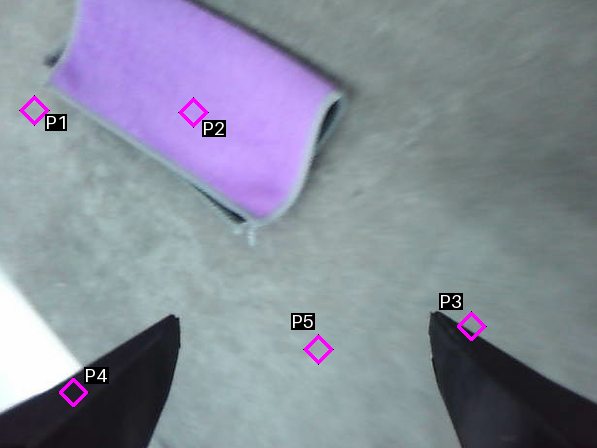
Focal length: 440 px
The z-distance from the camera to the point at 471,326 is 24 cm.
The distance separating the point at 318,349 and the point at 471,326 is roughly 9 cm.
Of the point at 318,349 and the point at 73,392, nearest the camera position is the point at 73,392.
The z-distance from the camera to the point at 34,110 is 41 cm.
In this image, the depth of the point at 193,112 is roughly 32 cm.
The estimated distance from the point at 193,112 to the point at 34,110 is 19 cm.
